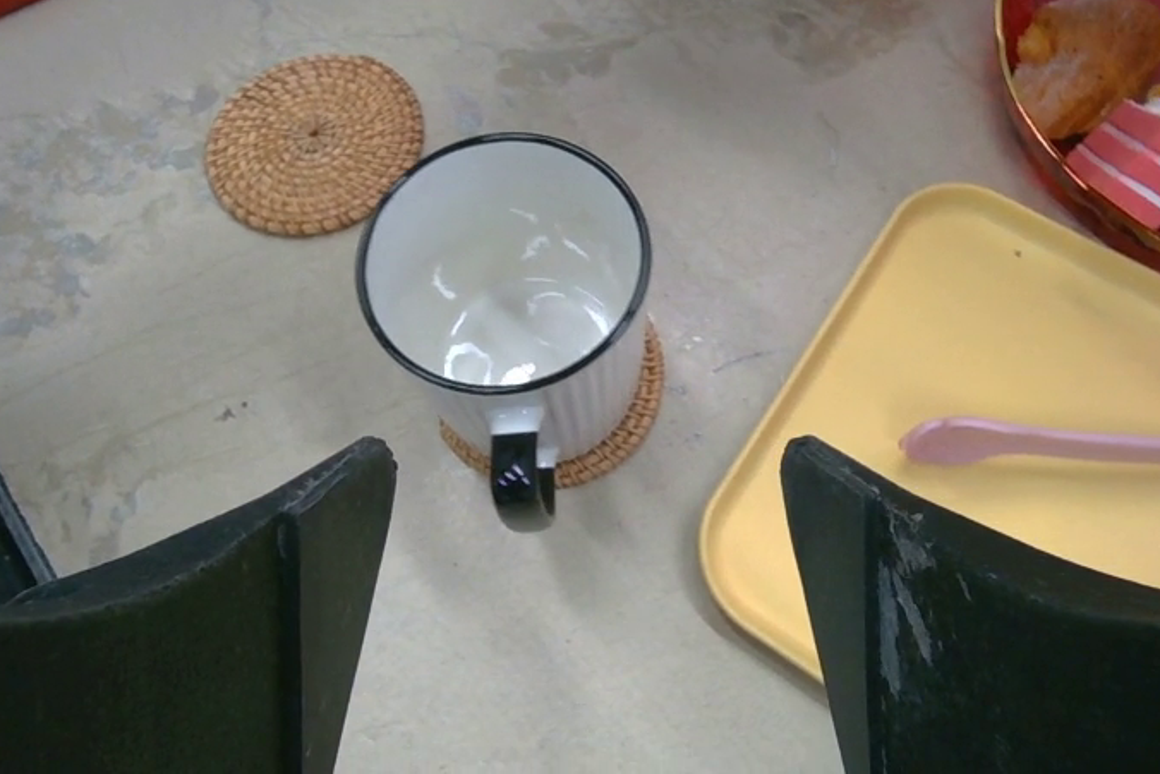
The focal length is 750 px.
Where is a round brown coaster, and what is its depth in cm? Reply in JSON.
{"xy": [316, 138], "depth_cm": 36.4}
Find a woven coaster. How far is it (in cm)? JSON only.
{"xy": [589, 465], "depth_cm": 30.0}
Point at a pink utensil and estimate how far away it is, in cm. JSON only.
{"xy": [958, 440], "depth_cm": 27.6}
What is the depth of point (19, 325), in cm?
33.7
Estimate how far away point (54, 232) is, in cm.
35.5
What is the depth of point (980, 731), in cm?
7.3
